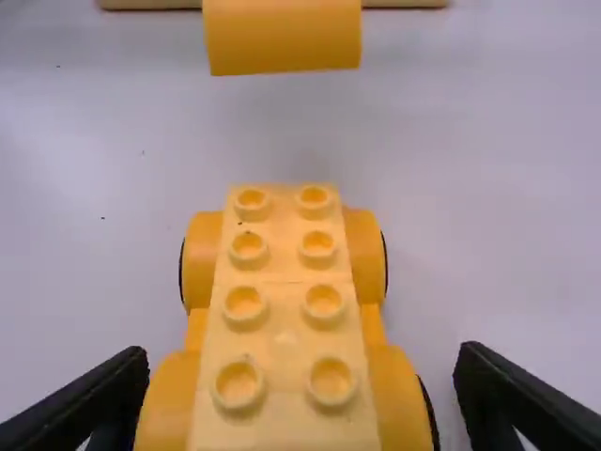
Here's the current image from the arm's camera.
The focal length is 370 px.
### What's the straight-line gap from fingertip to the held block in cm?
Estimated at 2.8 cm.

